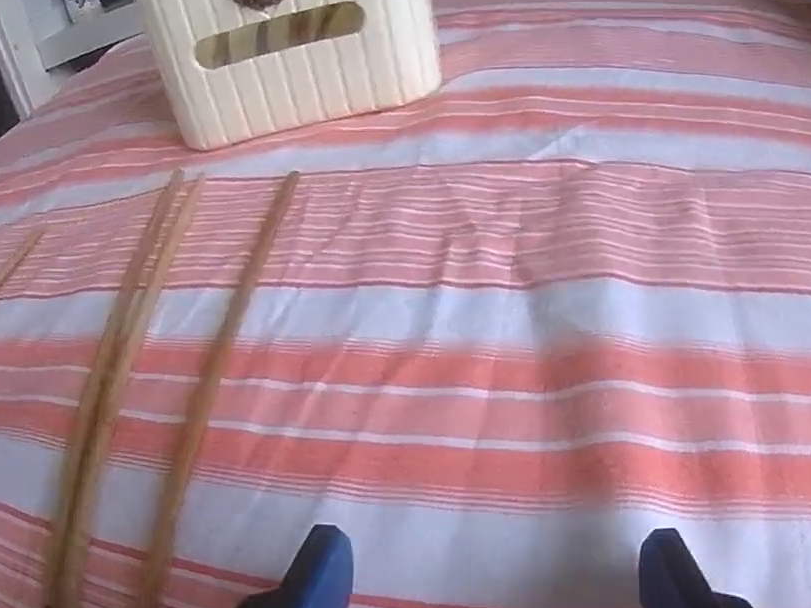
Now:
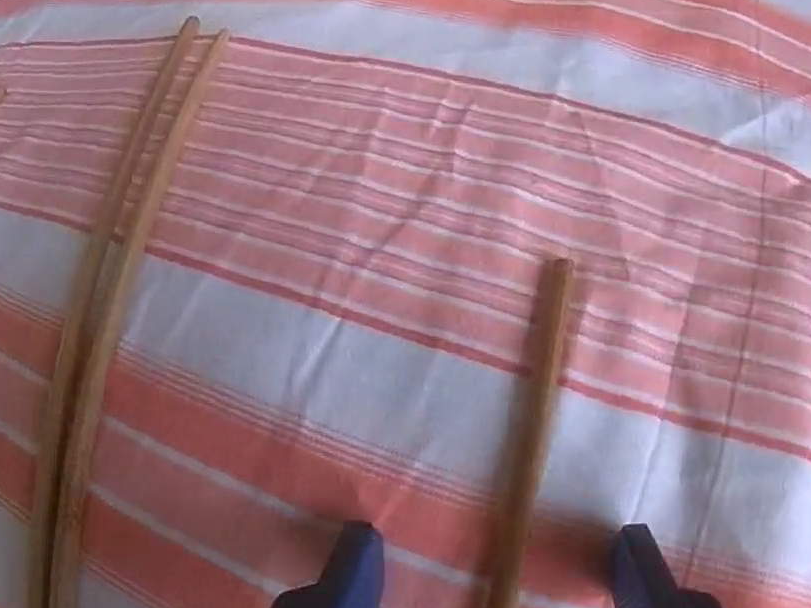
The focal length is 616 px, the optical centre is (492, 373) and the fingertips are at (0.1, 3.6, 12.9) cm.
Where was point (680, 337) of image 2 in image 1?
[514, 252]
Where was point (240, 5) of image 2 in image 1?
[209, 165]
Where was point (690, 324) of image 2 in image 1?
[520, 243]
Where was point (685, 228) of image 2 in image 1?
[510, 203]
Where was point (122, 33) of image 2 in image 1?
[126, 193]
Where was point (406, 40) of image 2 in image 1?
[322, 160]
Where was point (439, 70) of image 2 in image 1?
[345, 170]
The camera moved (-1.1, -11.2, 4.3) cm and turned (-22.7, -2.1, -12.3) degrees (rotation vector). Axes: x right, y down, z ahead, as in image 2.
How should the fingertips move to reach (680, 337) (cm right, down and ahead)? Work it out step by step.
Same point in image 1: (514, 252)
Lens distortion: small
Without the rotation = (514, 252) rotated by (22.7, 2.1, 12.3) degrees = (602, -26)
Shift in y = -26 - 337 = -363 px
Pixels from centre = -26 - 373 = -399 px
Depth = (focal length * move down - pixels from centre * move ahead) / shift = (616 * (-11.2) - (-399) * 4.3) / (-363) = (-6899.2 - (-1715.7)) / (-363) = -5183.5 / (-363) = 14.3 cm
Right of the camera ~ 4.5 cm
Down from the camera ~ -0.9 cm
From the fingertips = (right, down, depth) - fingertips = (4.5, -0.9, 14.3) - (0.1, 3.6, 12.9) = (4.4, -4.5, 1.4) cm
Is that point where the fingertips would close? no
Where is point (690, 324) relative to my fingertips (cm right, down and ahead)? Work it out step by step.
Same point in image 1: (520, 243)
Lens distortion: small
Without the rotation = (520, 243) rotated by (22.7, 2.1, 12.3) degrees = (612, -37)
Shift in y = -37 - 324 = -361 px
Pixels from centre = -37 - 373 = -410 px
Depth = (focal length * move down - pixels from centre * move ahead) / shift = (616 * (-11.2) - (-410) * 4.3) / (-361) = (-6899.2 - (-1763)) / (-361) = -5136.2 / (-361) = 14.2 cm
Right of the camera ~ 4.7 cm
Down from the camera ~ -1.2 cm
From the fingertips = (right, down, depth) - fingertips = (4.7, -1.2, 14.2) - (0.1, 3.6, 12.9) = (4.6, -4.8, 1.3) cm
Is that point where the fingertips would close? no
